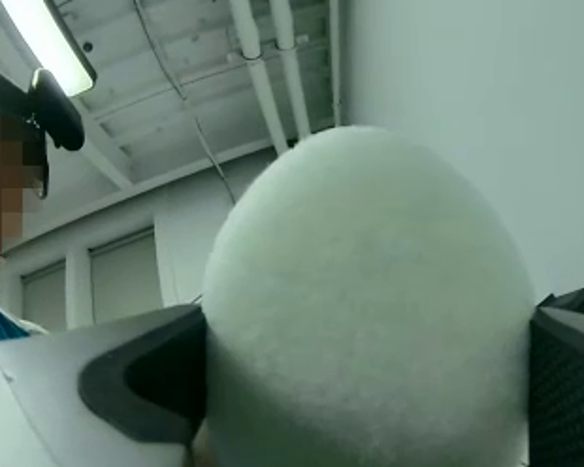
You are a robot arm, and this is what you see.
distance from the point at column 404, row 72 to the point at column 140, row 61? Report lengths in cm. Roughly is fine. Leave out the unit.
144
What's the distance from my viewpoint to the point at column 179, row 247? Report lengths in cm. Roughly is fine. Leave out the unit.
198
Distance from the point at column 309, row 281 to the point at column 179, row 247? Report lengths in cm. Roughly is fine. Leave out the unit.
205
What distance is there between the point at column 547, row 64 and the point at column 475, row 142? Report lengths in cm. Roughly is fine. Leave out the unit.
32
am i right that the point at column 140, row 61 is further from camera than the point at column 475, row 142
Yes.
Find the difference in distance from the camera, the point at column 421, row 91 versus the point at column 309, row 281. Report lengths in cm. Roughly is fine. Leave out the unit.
72
